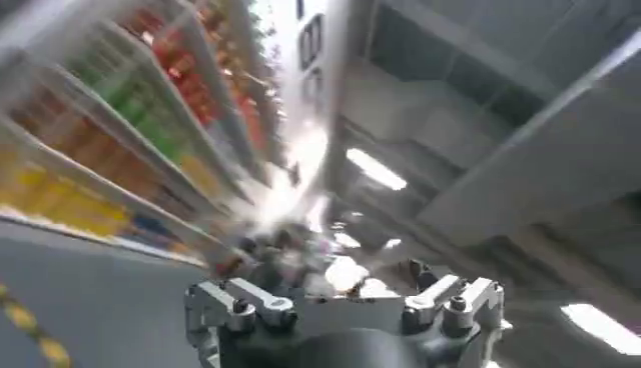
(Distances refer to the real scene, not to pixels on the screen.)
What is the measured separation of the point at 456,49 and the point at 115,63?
10.894ft

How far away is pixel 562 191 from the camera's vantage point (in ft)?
10.766

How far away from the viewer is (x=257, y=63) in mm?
2171

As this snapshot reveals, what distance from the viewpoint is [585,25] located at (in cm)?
263.7

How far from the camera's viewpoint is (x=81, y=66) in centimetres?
139.6

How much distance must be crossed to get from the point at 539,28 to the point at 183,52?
286.3cm

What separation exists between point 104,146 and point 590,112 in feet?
10.426

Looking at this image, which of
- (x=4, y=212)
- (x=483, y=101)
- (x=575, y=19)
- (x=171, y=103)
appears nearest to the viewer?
(x=4, y=212)

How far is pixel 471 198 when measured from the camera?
4434 mm

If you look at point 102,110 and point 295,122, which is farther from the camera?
point 295,122

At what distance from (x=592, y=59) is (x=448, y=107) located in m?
1.636

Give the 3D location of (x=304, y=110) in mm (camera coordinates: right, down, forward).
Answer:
(-256, -1055, 4378)

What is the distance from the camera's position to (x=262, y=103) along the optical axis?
2717 mm

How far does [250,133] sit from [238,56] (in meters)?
0.889

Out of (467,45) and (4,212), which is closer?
(4,212)

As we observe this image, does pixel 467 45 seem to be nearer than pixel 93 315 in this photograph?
No

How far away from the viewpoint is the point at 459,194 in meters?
4.565

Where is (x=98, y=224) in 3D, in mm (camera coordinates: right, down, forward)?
(-1332, 200, 1939)

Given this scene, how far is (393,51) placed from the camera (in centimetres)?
413.6

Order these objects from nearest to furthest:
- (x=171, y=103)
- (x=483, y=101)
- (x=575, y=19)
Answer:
(x=171, y=103)
(x=575, y=19)
(x=483, y=101)

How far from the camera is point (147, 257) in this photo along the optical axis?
9.186 feet

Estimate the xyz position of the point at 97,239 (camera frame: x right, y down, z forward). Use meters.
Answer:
(-1.373, 0.296, 1.989)

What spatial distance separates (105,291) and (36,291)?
471 mm
